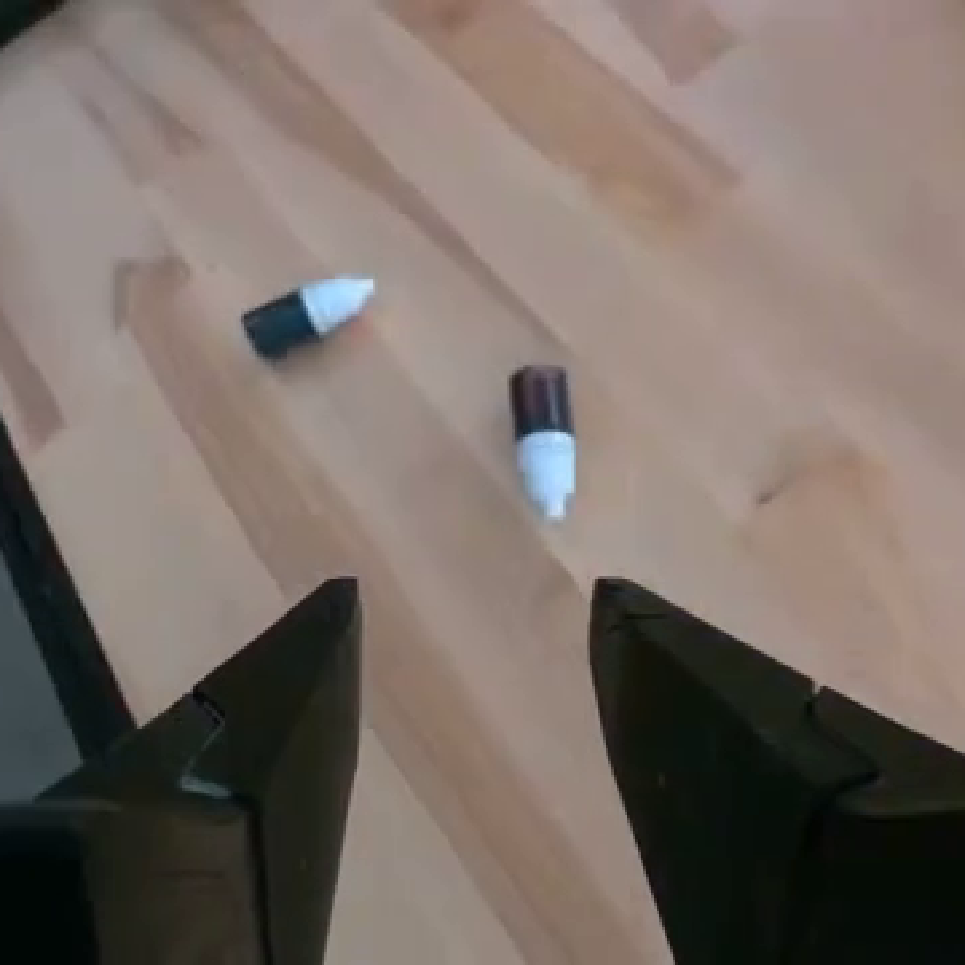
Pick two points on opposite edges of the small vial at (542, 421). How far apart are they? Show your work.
Real size ≈ 4.9 cm
Edges: (536, 365), (554, 520)
Apparent size = √((554 - 536)² + (520 - 365)²) = 156 px
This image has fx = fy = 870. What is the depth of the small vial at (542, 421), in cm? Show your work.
Depth = focal length × real size / apparent size = 870 × 4.9 / 156 = 27.3 cm
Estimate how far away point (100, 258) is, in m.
0.37
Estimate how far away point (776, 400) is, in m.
0.27
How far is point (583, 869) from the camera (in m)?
0.23
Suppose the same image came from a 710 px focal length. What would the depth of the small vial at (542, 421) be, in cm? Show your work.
Depth = focal length × real size / apparent size = 710 × 4.9 / 156 = 22.3 cm
